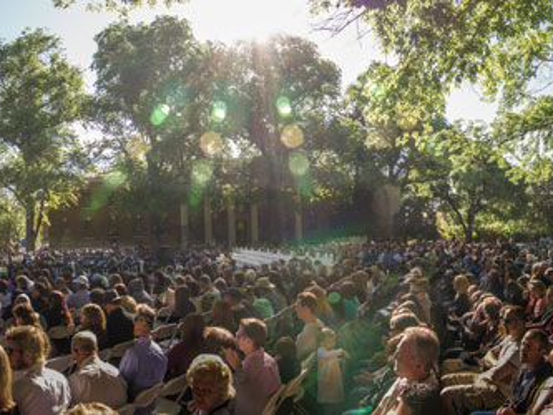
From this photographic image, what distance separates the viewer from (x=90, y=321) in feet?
21.4

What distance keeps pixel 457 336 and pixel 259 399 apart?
5.37 metres

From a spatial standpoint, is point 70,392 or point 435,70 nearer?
point 70,392

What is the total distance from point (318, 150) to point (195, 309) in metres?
34.3

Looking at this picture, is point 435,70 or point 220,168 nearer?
point 435,70

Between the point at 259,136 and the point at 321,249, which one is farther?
the point at 259,136

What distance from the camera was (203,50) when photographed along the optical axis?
131 feet

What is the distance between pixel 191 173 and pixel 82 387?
3415 cm

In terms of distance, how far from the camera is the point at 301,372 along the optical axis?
5.56 m

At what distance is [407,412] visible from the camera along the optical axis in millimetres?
3825

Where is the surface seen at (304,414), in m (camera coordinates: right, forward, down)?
(0.23, 5.83, 1.77)

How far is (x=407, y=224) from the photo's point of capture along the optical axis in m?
60.0

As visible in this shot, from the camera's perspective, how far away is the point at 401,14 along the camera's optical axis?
41.9 ft

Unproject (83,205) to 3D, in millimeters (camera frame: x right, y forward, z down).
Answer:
(-17374, 58249, -229)

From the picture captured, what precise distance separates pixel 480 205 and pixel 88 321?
183ft

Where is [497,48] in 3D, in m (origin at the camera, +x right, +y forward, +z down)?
(4.46, 14.67, -3.27)

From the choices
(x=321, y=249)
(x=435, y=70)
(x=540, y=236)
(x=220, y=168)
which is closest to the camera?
(x=435, y=70)

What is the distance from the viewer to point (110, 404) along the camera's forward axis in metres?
4.84

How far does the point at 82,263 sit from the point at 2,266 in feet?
9.40

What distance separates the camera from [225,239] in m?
58.4

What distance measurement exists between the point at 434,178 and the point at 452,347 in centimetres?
4476

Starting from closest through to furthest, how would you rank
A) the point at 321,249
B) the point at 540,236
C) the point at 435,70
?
the point at 435,70 → the point at 321,249 → the point at 540,236

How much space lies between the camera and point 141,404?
16.3ft
